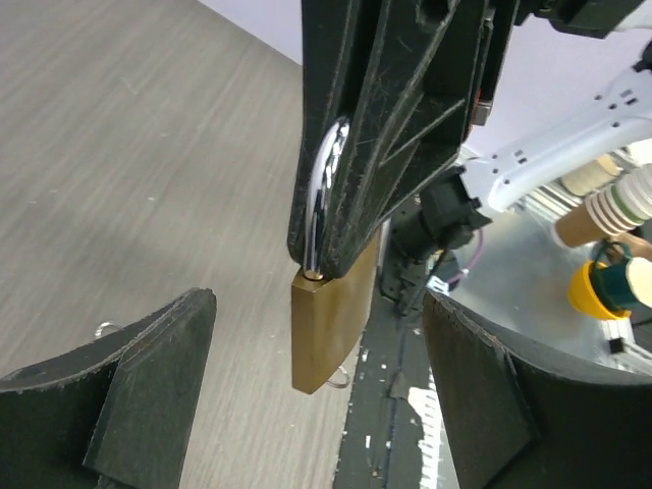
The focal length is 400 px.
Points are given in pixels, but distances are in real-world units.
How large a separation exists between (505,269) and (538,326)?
4.20 inches

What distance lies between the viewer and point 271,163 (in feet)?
1.81

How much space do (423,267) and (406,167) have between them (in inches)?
17.33

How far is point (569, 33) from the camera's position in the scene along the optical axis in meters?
0.22

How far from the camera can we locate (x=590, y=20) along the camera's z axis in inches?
7.95

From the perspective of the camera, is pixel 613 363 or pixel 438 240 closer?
pixel 438 240

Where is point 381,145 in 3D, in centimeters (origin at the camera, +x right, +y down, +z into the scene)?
(1.6, -3.0, 11.8)

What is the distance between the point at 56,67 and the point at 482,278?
0.66 meters

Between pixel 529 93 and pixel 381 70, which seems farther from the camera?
pixel 529 93

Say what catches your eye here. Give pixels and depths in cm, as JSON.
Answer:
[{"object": "brass padlock", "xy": [332, 318], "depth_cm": 14.2}]

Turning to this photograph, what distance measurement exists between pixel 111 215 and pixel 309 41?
370 millimetres

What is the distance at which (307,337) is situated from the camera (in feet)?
0.44

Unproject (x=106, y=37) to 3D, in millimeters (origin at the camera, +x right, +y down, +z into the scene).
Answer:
(-287, -273, 515)

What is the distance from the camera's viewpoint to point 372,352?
0.49 metres

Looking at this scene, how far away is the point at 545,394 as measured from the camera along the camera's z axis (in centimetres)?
6.7

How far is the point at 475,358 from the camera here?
0.317 feet

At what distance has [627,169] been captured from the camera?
0.93 meters

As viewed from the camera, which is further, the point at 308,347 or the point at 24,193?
the point at 24,193
